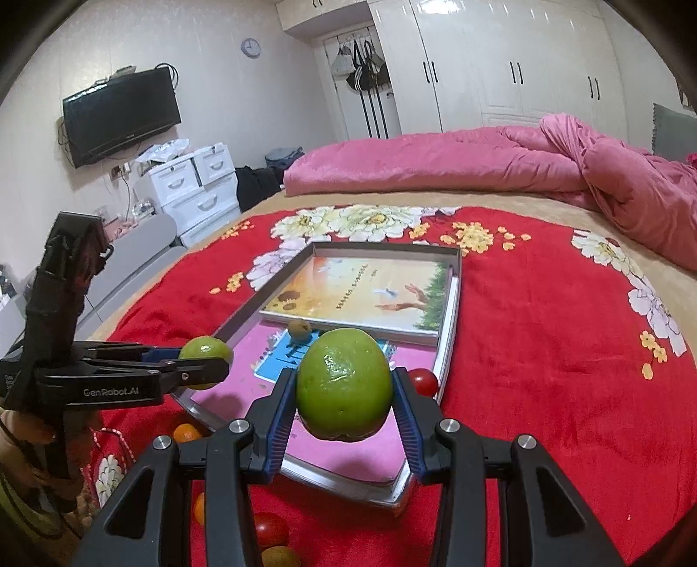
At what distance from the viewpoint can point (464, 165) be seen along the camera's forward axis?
560 millimetres

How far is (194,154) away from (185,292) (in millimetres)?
1265

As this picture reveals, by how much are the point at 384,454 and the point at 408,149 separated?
77.7cm

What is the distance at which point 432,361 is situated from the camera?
0.224 m

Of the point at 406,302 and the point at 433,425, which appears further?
the point at 406,302

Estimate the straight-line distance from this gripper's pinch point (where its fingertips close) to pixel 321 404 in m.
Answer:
0.035

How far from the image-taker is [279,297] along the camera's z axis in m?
0.333

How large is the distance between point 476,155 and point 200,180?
55.35 inches

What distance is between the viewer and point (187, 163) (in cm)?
115.3

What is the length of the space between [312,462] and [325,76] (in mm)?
3772

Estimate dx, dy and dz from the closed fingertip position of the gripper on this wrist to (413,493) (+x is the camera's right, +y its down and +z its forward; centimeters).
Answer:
(4.3, 8.6, 0.9)

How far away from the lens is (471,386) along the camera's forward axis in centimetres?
19.1

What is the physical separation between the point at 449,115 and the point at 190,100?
7.162ft

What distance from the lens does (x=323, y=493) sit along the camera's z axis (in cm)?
15.3

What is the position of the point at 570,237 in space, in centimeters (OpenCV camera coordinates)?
(35.7, -10.9, 30.4)

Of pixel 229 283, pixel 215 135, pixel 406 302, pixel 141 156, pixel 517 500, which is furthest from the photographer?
pixel 215 135

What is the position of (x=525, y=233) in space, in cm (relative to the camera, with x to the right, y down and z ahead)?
(27.6, -11.1, 33.3)

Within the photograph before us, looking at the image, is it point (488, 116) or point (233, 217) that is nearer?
point (233, 217)

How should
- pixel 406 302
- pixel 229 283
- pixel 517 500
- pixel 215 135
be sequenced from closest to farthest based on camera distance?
1. pixel 517 500
2. pixel 406 302
3. pixel 229 283
4. pixel 215 135

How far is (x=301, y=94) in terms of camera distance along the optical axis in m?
2.254

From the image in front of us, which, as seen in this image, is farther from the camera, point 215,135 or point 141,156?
point 215,135

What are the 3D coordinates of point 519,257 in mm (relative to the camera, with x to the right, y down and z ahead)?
(231, -64, 297)

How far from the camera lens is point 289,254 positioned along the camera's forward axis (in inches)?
17.41

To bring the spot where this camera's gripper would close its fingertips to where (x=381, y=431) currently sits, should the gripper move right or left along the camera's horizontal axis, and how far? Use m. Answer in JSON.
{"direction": "right", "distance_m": 0.025}

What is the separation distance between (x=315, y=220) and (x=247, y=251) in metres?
0.149

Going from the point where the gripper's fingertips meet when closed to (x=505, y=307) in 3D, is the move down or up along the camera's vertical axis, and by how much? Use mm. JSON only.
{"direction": "up", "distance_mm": 34}

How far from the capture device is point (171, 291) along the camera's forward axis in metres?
0.431
